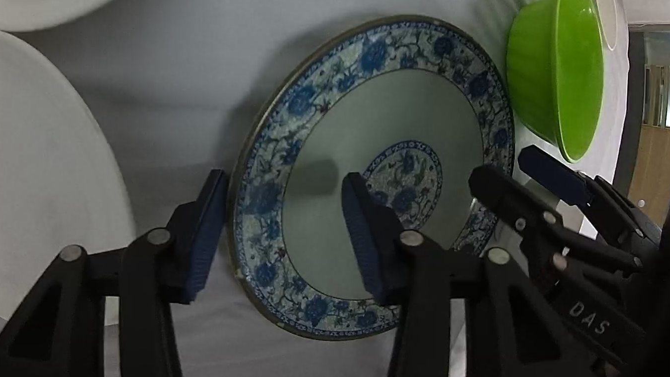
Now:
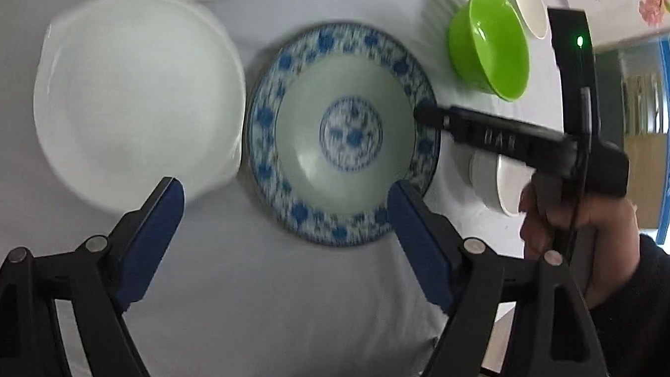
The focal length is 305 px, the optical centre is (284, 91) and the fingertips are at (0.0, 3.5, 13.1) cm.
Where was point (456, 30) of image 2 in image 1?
[524, 42]
